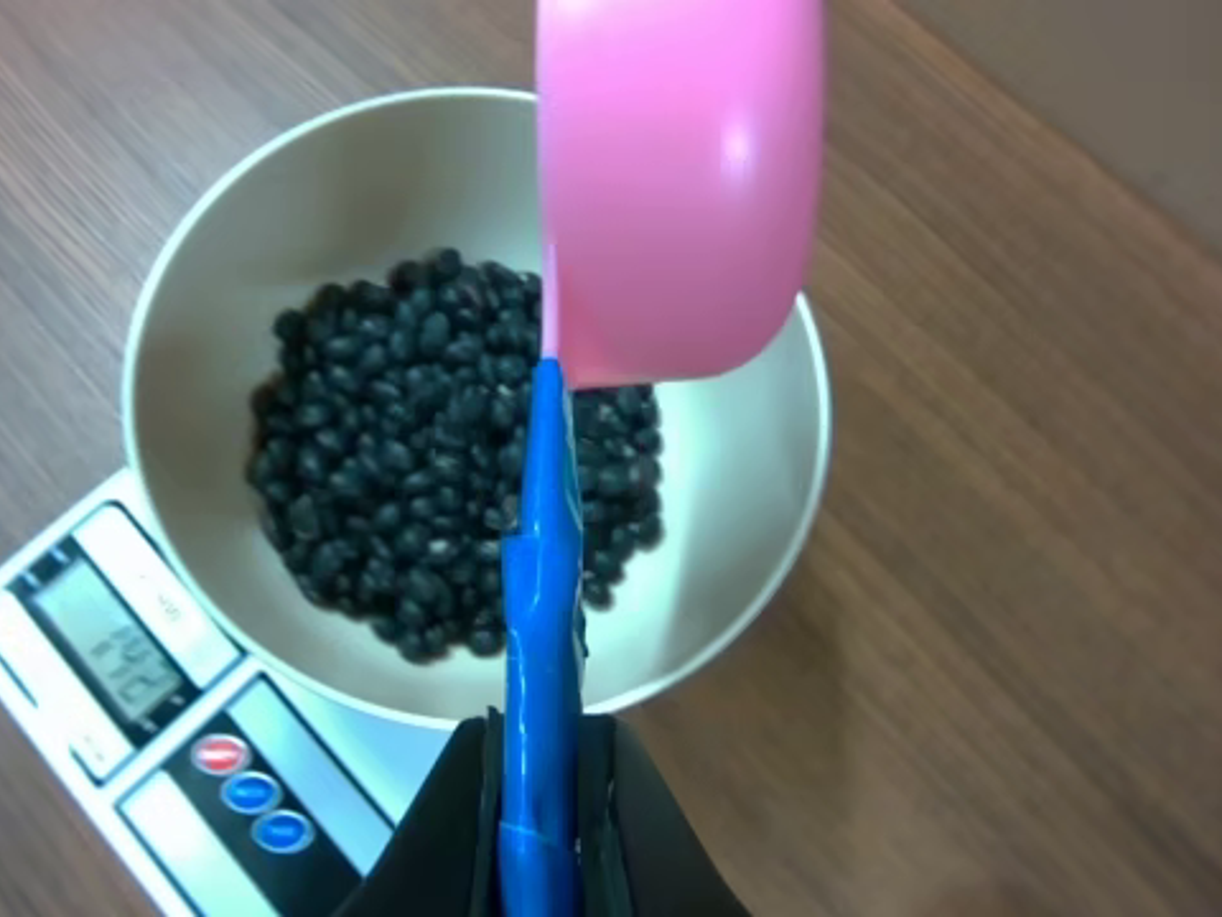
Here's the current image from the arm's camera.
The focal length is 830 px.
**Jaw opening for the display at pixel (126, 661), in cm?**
roughly 1.9 cm

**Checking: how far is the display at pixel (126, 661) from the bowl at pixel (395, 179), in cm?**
roughly 16.4 cm

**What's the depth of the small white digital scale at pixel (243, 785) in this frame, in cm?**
roughly 23.6 cm

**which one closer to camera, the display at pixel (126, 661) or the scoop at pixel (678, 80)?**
the scoop

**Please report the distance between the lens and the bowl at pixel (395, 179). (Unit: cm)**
roughly 23.8 cm

